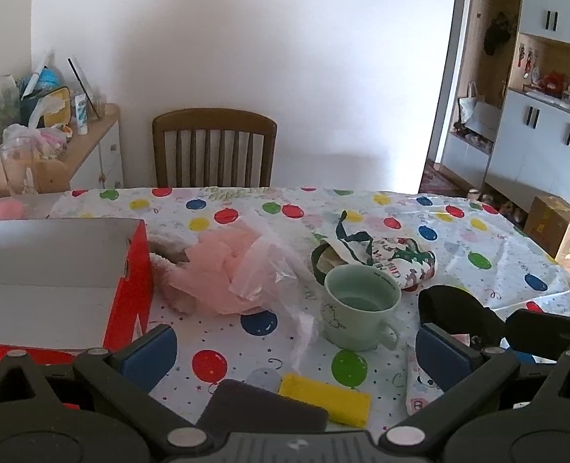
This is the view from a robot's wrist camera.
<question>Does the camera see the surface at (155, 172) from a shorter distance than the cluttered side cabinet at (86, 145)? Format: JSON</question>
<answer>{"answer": false}</answer>
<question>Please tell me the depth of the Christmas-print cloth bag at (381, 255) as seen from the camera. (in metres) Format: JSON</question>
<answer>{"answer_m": 0.521}</answer>
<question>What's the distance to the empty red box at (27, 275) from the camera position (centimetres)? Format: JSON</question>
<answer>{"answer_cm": 42.8}</answer>
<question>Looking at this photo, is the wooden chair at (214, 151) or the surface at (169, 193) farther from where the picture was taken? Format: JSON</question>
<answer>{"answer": "wooden chair at (214, 151)"}</answer>
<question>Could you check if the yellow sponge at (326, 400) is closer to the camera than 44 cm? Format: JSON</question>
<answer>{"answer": true}</answer>
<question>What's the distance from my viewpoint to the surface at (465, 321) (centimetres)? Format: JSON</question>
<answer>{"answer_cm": 42.1}</answer>
